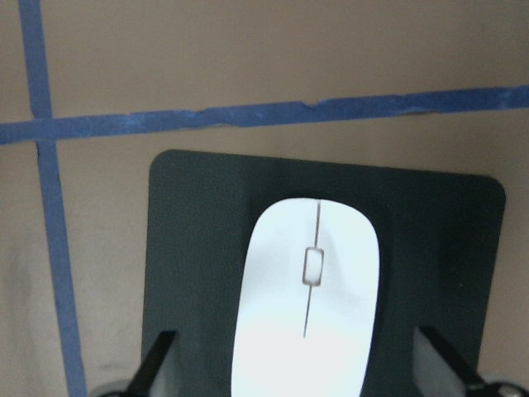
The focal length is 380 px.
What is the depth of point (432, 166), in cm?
17.5
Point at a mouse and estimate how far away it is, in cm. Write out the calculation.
Position in the image: (309, 287)
Opposite edges: (241, 293), (375, 308)
Apparent size = sqrt((375 - 241)^2 + (308 - 293)^2) = 135 px
Actual size ≈ 6.0 cm
Distance from the camera = focal length * actual size / apparent size = 380 * 6.0 / 135 = 16.9 cm
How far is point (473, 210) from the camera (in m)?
0.176
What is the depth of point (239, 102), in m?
0.175
